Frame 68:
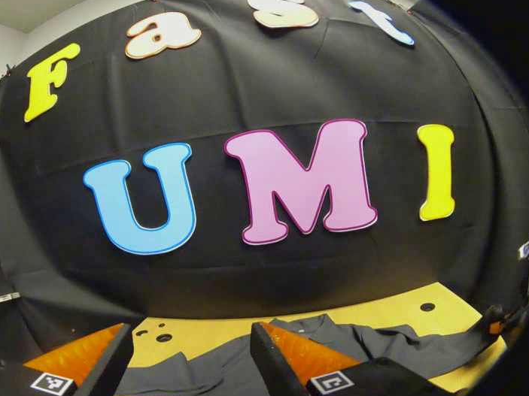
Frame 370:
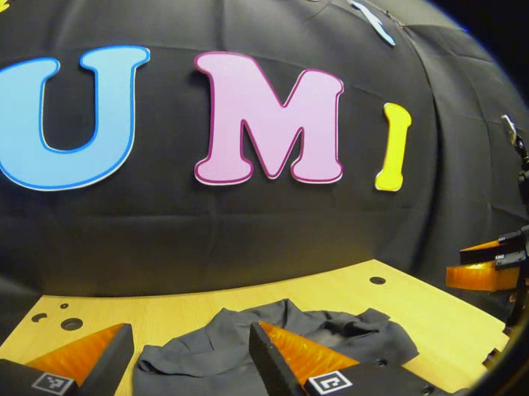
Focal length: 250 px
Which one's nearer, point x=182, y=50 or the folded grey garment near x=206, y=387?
Checking point x=182, y=50 against the folded grey garment near x=206, y=387, the one with less depth is the folded grey garment near x=206, y=387.
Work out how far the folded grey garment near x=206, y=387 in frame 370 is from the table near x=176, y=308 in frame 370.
The Euclidean distance from the folded grey garment near x=206, y=387 in frame 370 to the table near x=176, y=308 in frame 370 measures 264 millimeters.
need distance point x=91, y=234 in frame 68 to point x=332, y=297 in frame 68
Between point x=91, y=234 in frame 68 and point x=332, y=297 in frame 68, the distance is 767 millimeters.
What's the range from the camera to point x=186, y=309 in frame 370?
The camera sees point x=186, y=309 in frame 370 at a depth of 472 millimeters.
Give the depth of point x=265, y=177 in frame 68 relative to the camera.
Point x=265, y=177 in frame 68 is at a depth of 574 millimeters.
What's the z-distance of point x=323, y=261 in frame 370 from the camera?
Looking through the camera, point x=323, y=261 in frame 370 is about 648 millimeters away.
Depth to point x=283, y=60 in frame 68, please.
The z-distance from the camera to point x=283, y=60 in frame 68 is 543 millimeters.
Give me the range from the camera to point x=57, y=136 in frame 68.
Point x=57, y=136 in frame 68 sits 515 millimeters from the camera.
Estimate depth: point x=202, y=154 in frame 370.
Relative to the camera, point x=202, y=154 in frame 370 sits at a depth of 424 millimeters.
